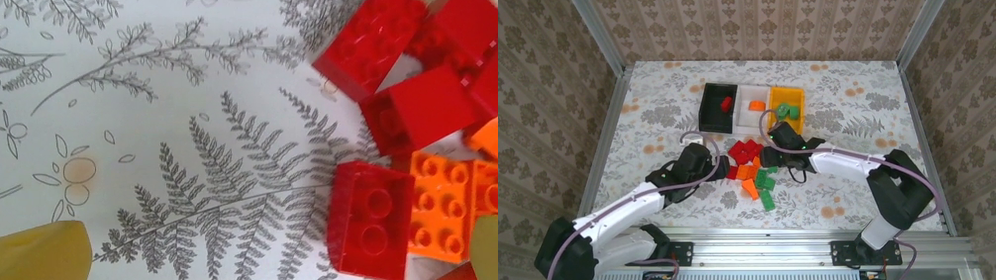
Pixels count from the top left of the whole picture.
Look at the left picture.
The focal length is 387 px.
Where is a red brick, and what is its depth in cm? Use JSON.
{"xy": [369, 220], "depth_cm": 17.1}
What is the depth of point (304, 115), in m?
0.197
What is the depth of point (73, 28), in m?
0.178
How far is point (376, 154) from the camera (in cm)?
20.2
